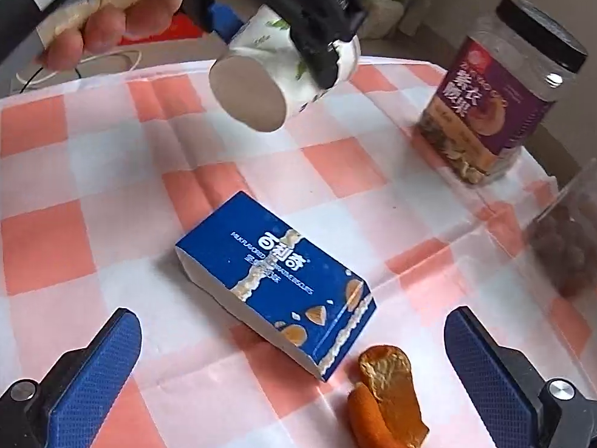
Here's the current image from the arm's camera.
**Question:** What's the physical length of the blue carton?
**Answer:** 0.107 metres

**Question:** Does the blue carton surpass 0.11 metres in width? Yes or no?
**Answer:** No

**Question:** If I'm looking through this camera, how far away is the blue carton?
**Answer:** 0.190 metres

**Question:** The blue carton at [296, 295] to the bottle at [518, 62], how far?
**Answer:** 0.257 metres

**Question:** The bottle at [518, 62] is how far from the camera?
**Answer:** 0.253 metres

